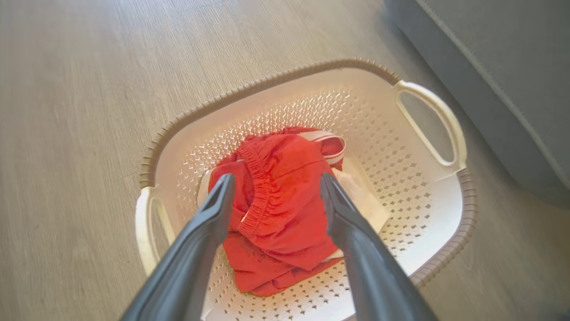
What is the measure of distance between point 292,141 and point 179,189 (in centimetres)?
14.4

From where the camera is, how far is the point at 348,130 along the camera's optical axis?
33.4 centimetres

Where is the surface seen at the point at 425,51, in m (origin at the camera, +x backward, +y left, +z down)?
(-0.408, -0.270, -0.194)

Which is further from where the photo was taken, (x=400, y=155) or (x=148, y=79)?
(x=148, y=79)

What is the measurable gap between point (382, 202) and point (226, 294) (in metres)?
0.24

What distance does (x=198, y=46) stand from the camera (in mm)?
445

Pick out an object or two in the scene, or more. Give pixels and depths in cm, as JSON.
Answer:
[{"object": "clothing", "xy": [285, 209], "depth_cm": 25.6}]

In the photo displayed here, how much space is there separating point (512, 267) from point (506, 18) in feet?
1.28

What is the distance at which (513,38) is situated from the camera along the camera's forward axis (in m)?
0.27

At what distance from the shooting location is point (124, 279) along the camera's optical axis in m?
0.30

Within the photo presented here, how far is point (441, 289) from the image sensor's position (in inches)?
12.82

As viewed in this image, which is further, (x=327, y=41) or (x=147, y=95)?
(x=327, y=41)

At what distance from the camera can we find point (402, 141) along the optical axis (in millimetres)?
276

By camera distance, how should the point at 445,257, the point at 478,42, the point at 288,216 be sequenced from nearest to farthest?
the point at 445,257 → the point at 288,216 → the point at 478,42

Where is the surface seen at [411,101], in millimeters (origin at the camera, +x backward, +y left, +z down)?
(-443, -261, -107)

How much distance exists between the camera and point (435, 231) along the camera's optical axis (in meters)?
0.23

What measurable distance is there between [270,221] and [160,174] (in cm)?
12.7

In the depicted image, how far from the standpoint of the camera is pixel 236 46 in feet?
1.48
